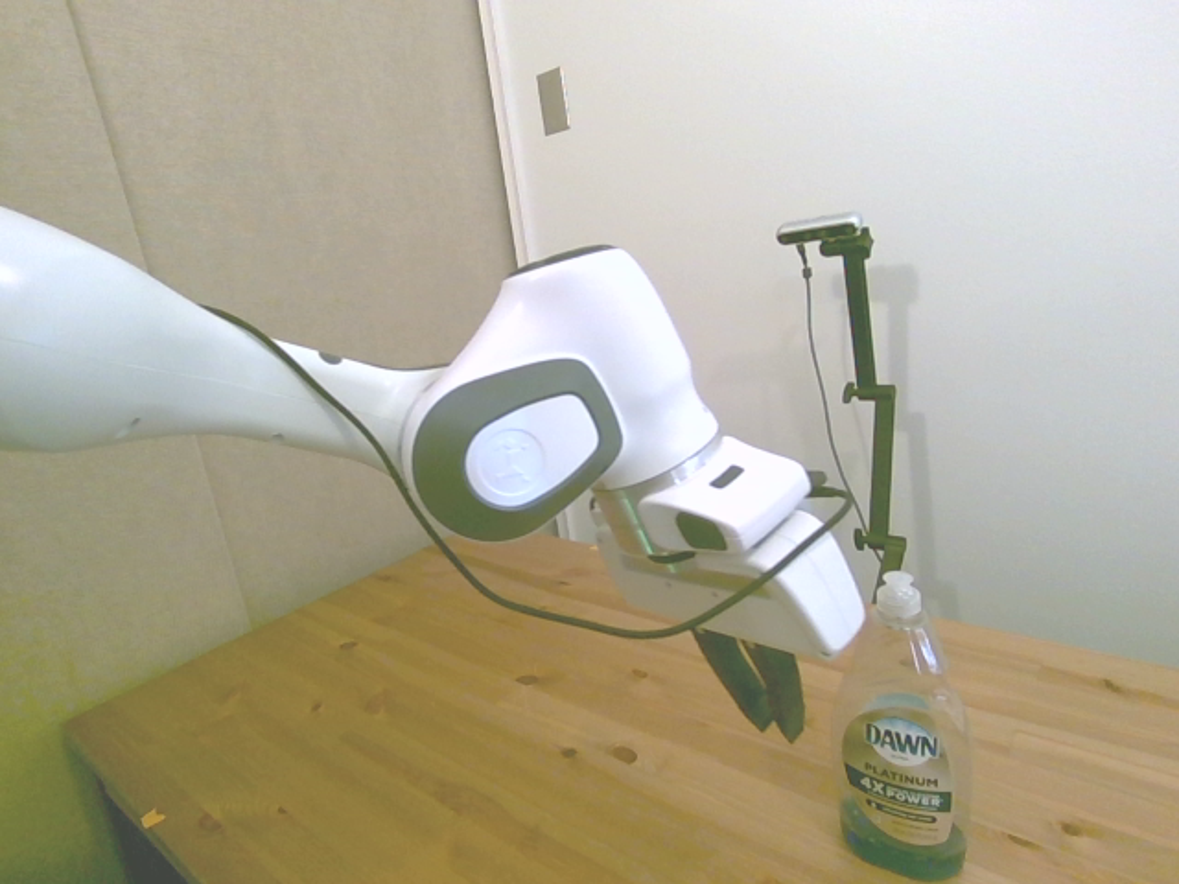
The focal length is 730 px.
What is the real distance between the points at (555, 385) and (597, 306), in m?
0.051
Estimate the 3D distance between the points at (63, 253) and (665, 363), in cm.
27.9
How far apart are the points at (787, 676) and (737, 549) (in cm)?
13.9
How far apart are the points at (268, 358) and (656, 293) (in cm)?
22.7
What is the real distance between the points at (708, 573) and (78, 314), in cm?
34.1
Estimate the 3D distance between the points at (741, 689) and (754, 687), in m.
0.012
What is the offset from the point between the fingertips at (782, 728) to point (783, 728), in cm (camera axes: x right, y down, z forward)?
-0.5, -0.9, -2.4
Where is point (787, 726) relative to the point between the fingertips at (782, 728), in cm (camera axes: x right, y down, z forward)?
-0.4, -1.2, -2.9
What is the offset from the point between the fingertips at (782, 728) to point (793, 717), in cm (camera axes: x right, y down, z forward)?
0.0, -1.8, -2.7
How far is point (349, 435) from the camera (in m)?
0.452
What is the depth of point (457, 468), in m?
0.353
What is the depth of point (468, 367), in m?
0.372
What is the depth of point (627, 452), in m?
0.399
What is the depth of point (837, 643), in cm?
38.1
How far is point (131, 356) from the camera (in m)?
0.331
